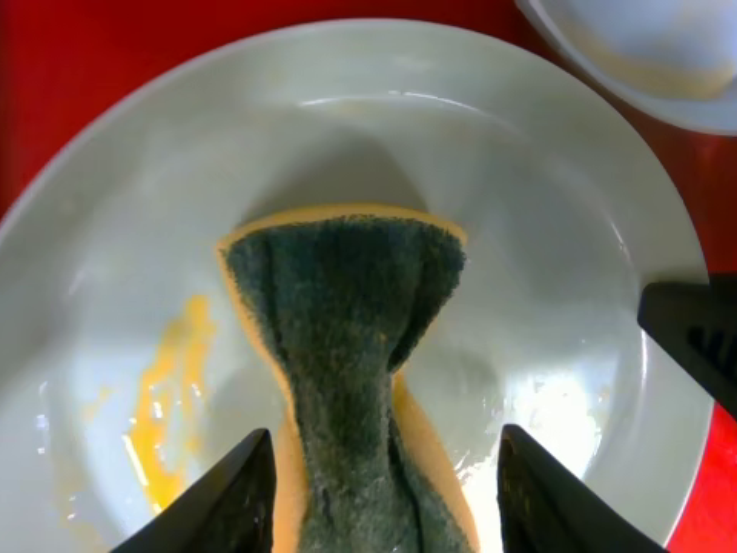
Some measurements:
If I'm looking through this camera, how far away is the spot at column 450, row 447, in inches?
approx. 5.9 in

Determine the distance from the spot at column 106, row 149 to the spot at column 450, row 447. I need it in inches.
approx. 4.7 in

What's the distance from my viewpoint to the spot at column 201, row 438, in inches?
approx. 5.1 in

